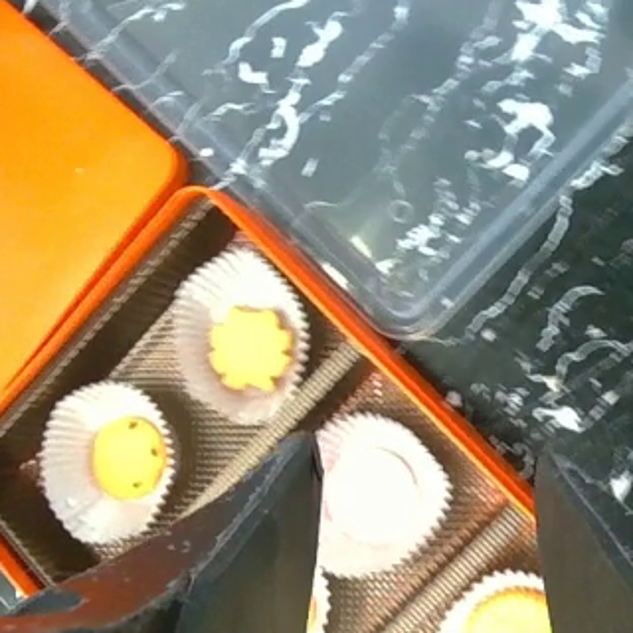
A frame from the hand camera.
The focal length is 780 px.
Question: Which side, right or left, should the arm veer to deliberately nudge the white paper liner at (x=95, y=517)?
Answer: left

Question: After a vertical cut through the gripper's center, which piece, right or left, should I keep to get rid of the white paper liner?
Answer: right

